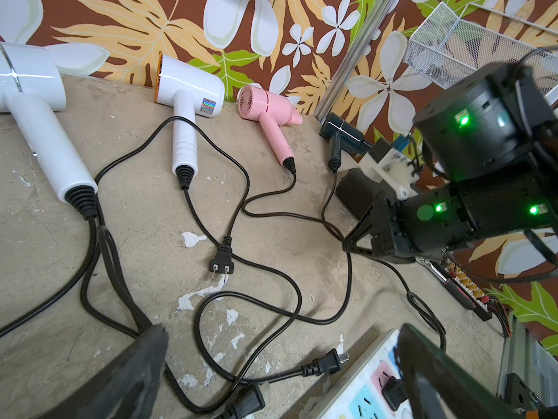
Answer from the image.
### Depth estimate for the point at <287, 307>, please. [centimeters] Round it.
roughly 29 cm

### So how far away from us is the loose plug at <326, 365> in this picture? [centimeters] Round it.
roughly 25 cm

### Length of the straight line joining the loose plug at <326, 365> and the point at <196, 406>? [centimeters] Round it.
roughly 13 cm

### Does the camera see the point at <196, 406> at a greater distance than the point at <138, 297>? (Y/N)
N

